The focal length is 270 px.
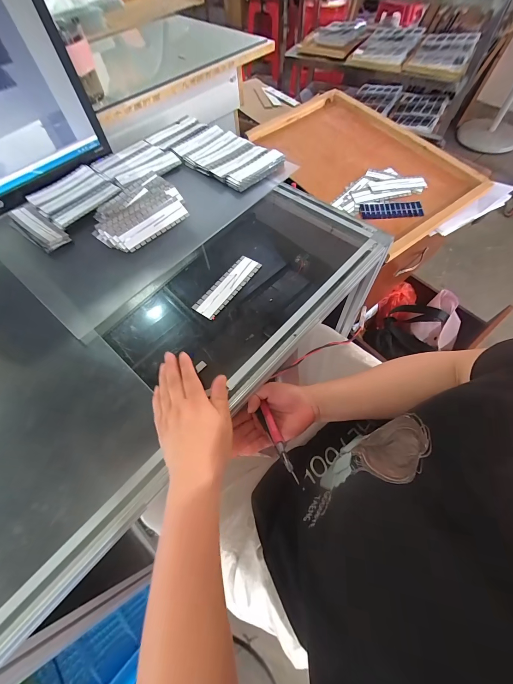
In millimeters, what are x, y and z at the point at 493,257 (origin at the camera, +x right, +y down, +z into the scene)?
(1204, -429, 1387)

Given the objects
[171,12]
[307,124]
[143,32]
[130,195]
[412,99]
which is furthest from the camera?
[412,99]

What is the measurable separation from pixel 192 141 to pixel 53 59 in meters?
0.250

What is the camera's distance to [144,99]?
2.082ft

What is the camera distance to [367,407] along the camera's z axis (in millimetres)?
358

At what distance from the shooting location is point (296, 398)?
376 millimetres

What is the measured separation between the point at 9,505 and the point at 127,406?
0.148 metres

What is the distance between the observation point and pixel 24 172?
516 mm

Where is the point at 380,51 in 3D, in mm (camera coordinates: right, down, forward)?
(705, -1656, 1558)

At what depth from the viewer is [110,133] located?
62.3 cm

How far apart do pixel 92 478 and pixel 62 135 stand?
61.5 cm

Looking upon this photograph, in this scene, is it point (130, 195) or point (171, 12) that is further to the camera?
point (171, 12)

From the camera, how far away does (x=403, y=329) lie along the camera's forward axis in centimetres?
85.8

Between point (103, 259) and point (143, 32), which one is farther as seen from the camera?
point (143, 32)

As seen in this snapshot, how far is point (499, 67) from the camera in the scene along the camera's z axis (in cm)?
166.2

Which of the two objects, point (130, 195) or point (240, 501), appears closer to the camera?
point (240, 501)

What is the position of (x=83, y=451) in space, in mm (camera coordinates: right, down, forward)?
(-202, 128, 320)

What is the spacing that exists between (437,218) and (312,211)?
0.815ft

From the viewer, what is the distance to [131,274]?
0.438 meters

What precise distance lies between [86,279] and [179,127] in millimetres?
474

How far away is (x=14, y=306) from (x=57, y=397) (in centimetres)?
18.9

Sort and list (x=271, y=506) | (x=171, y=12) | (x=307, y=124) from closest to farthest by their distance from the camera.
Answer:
(x=271, y=506) → (x=307, y=124) → (x=171, y=12)

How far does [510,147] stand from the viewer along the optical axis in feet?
6.188
